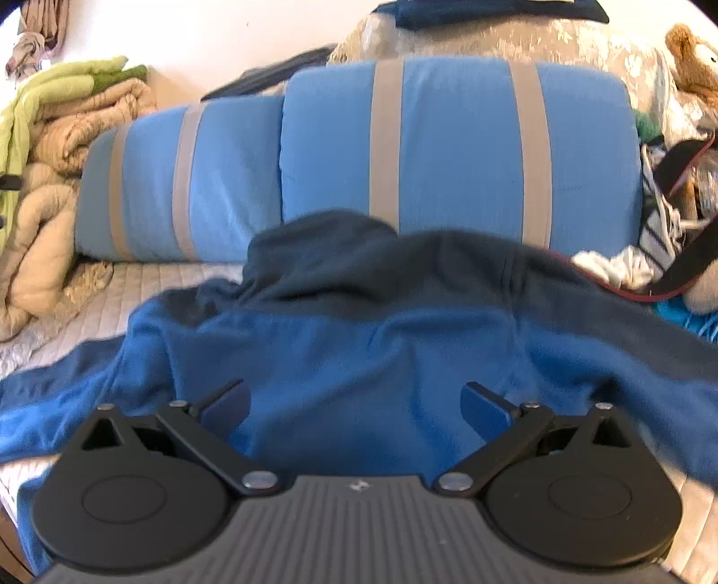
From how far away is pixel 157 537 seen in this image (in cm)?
3.5

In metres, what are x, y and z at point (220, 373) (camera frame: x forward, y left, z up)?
(0.285, 0.128, -0.066)

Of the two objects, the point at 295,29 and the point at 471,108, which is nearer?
the point at 471,108

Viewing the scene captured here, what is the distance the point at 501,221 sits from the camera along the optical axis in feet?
1.358

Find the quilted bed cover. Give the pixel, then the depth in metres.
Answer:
[148,288], 0.559 metres

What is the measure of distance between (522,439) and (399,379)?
218mm

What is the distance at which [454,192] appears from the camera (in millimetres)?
422

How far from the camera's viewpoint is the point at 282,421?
8.72 inches

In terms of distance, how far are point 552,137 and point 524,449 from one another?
0.456 meters

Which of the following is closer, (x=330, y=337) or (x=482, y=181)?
(x=330, y=337)

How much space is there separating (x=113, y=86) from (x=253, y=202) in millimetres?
774

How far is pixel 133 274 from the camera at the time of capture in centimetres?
61.3

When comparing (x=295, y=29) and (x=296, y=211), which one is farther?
(x=295, y=29)

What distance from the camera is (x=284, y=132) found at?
0.497 metres

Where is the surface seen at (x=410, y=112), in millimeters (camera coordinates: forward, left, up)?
(413, -74, 268)

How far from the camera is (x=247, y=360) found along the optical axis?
0.996ft

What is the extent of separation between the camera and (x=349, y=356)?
1.008ft

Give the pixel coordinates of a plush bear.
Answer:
[693, 62]

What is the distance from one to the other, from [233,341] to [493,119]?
0.431 metres
